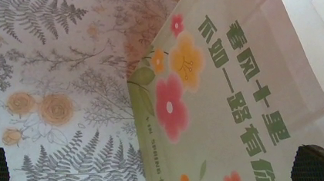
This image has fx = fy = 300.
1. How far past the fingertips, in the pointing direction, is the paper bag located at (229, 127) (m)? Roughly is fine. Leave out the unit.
0.11
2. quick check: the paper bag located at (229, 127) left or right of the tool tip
right
